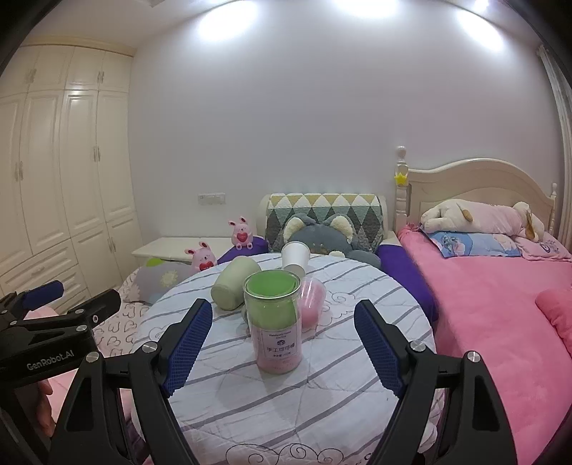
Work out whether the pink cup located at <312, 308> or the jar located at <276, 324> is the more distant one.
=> The pink cup
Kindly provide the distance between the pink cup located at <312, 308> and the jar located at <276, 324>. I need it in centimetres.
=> About 11.5 cm
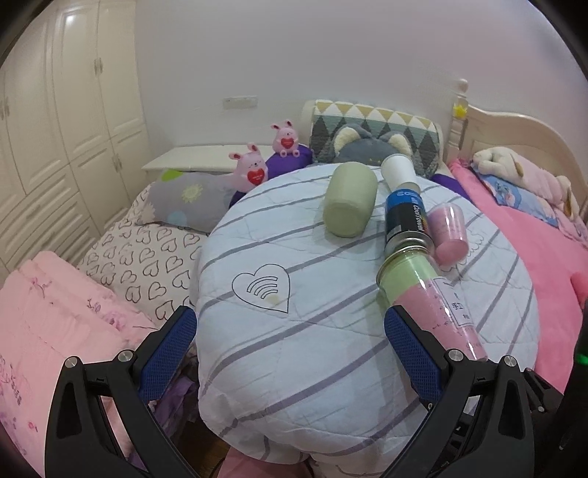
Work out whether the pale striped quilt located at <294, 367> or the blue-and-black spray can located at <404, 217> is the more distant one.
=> The blue-and-black spray can
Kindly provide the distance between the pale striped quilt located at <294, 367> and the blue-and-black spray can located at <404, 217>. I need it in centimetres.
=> About 20.7 cm
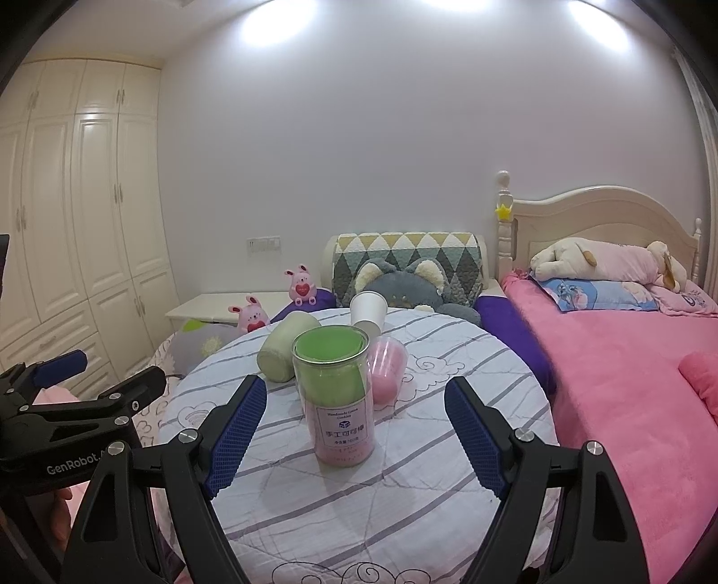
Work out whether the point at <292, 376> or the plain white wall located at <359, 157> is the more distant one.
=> The plain white wall located at <359, 157>
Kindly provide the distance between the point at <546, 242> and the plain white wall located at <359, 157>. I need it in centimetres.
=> About 99.4 cm
